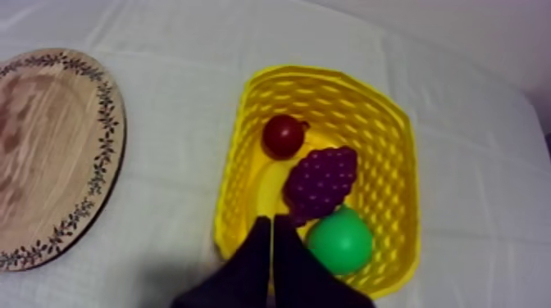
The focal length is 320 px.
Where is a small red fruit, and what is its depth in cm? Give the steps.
Location: (282, 135)
Edge pixels: (275, 159), (289, 116)
Size in the image = sqrt((289 - 275)**2 + (159 - 116)**2) = 45 px
Physical size ~ 5.1 cm
Depth = focal length * physical size / size in the image = 320 * 5.1 / 45 = 36.3 cm
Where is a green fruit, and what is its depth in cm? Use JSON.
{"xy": [340, 240], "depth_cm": 28.4}
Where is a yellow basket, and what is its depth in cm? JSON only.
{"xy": [328, 78], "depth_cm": 31.5}
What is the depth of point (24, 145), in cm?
29.2
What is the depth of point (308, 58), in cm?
45.1
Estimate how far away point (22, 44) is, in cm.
34.5
